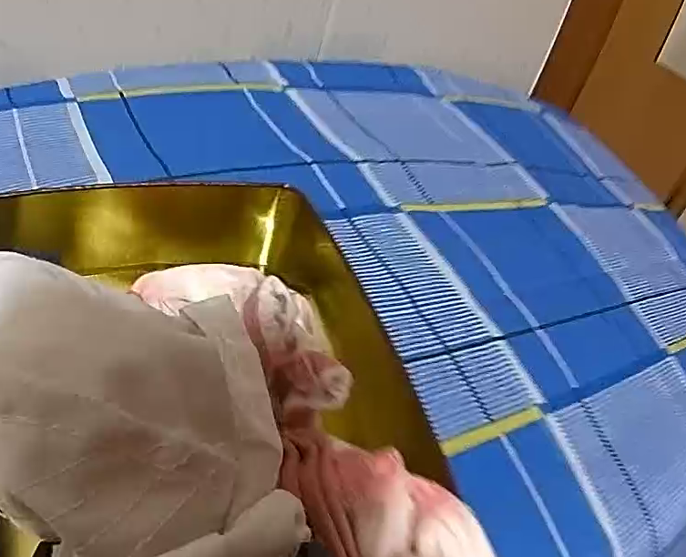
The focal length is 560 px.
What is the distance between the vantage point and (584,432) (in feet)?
0.945

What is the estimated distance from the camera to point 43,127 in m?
0.323

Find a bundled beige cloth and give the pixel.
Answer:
[128, 436]

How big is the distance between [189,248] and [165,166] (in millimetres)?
90

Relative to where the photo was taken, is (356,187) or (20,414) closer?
(20,414)

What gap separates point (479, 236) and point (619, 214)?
23.4 cm

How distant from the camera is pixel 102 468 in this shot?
0.088 metres

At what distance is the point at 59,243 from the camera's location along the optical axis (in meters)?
0.231

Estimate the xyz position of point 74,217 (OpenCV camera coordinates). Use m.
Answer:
(-0.115, -0.031, 0.227)

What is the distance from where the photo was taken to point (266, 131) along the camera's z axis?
0.389m

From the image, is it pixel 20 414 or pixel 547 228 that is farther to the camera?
pixel 547 228

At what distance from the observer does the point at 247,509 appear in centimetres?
9.9

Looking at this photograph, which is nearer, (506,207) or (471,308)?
(471,308)

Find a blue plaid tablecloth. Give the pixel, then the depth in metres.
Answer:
(511, 279), 0.358 metres

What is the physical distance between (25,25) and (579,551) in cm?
47.7

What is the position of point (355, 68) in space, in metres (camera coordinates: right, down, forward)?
(0.023, -0.204, 0.525)

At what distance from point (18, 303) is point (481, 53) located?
2.132 ft

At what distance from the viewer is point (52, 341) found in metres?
0.090

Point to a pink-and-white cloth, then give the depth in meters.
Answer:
[374, 491], 0.150 meters

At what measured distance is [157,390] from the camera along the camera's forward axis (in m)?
0.097
